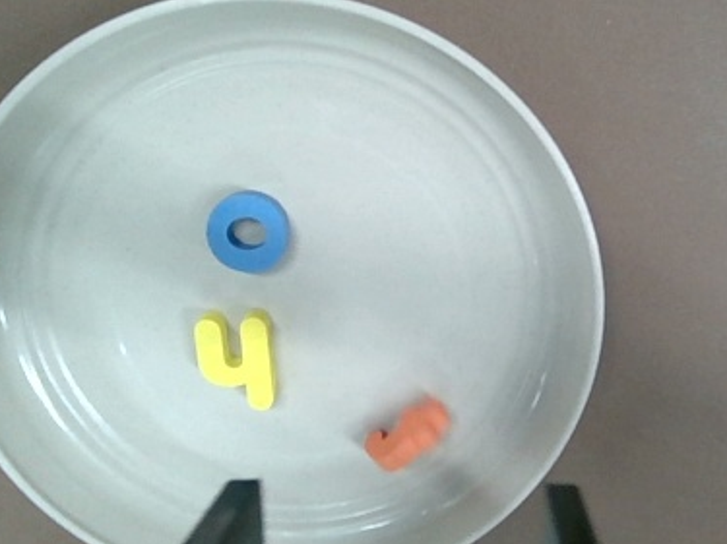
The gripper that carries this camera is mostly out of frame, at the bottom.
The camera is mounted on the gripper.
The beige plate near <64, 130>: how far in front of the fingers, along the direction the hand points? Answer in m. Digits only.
0.065

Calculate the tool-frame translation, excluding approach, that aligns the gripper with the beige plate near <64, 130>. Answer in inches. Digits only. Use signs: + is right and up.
(-4.0, 3.4)

